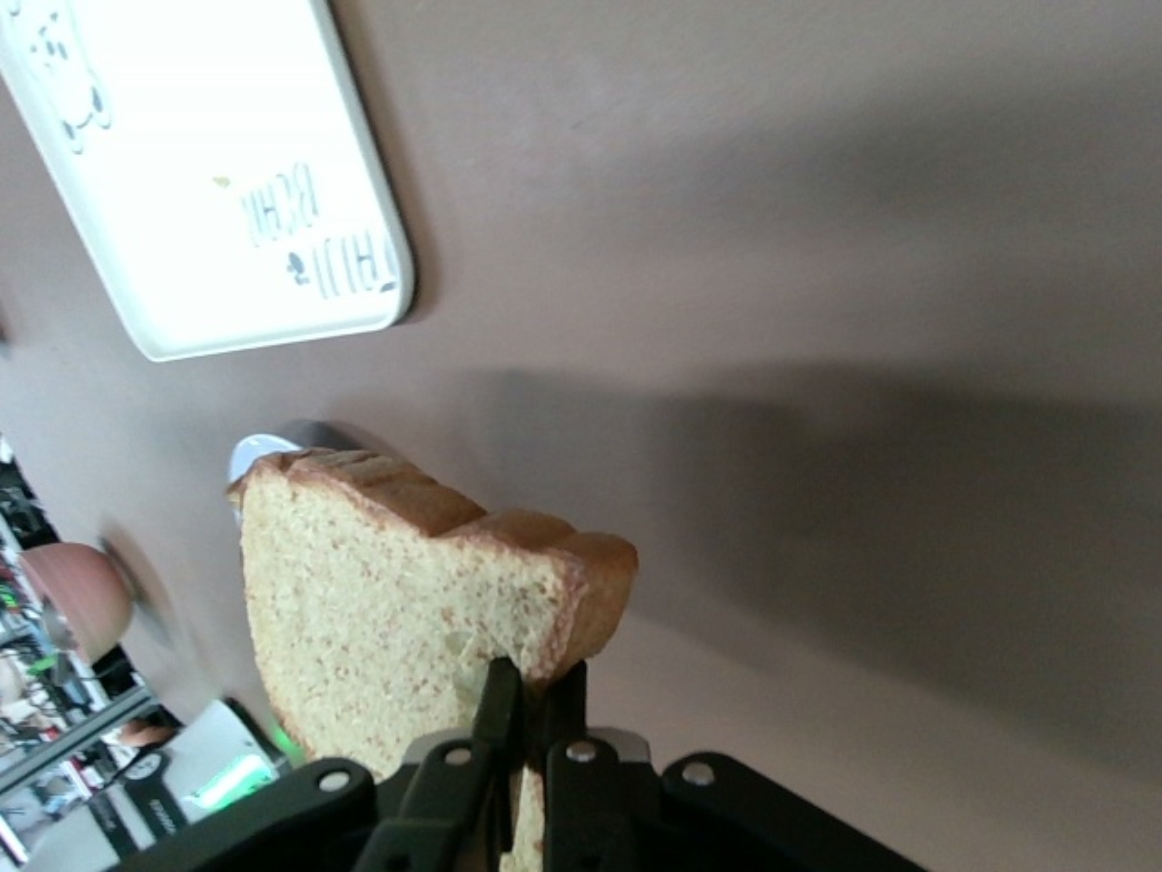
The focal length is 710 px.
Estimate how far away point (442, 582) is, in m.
0.153
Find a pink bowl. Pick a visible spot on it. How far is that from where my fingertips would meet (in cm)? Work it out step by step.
Where the fingertips would meet: at (538, 694), depth ≈ 16.4 cm
Pink bowl: at (69, 573), depth ≈ 99.6 cm
Ahead = object depth − fingertip depth = 99.6 − 16.4 = 83.2 cm
Right of the fingertips ≈ -72.7 cm
Down from the fingertips ≈ 13.3 cm
Total distance = √(ahead² + right² + down²) = √(83.2² + (-72.7)² + 13.3²) = 111.3 cm
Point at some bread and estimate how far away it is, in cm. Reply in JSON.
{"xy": [389, 585], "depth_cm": 16.2}
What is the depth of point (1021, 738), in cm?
22.8
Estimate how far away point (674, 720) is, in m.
0.340
